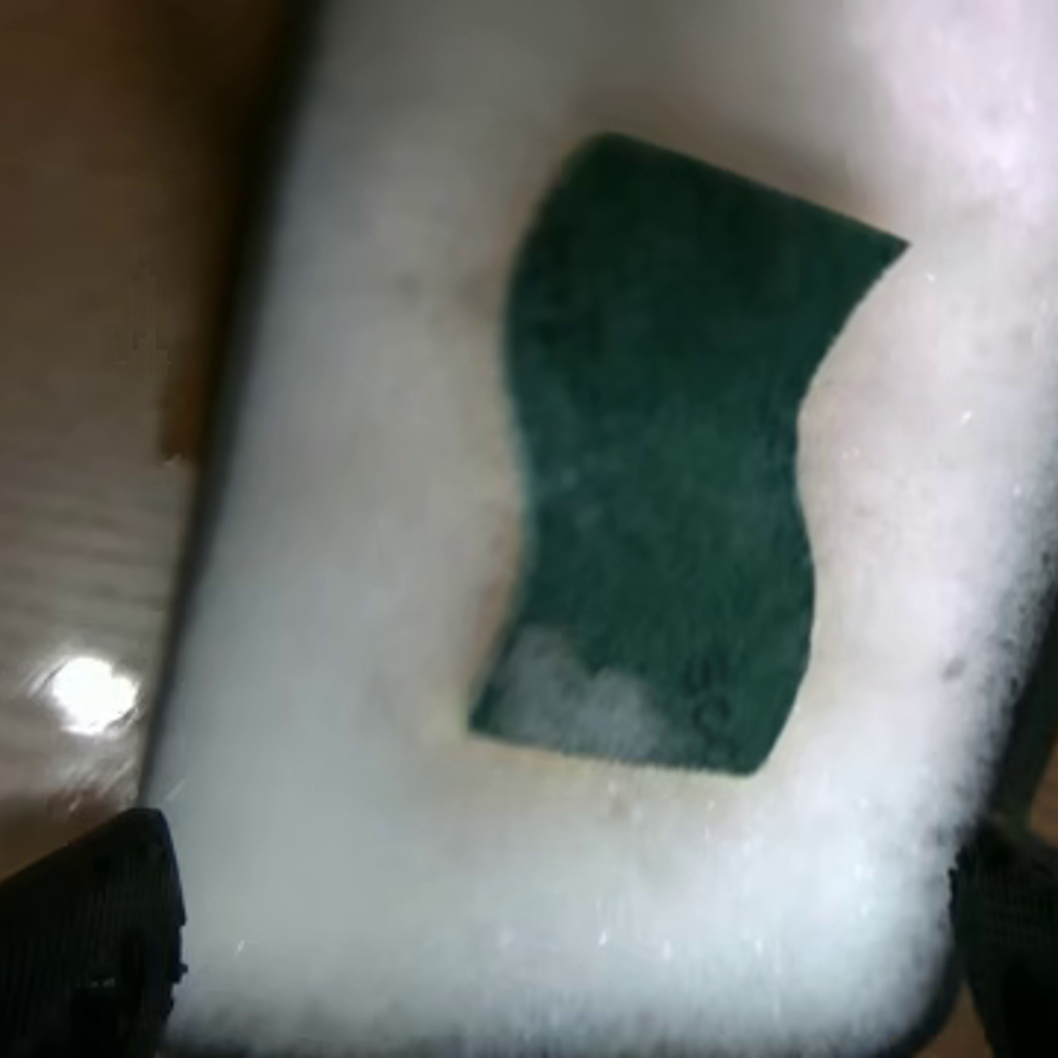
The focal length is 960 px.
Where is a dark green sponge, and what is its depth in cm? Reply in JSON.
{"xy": [689, 283], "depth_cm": 17.7}
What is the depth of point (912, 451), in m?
0.207
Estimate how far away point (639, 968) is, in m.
0.207
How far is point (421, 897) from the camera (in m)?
0.189
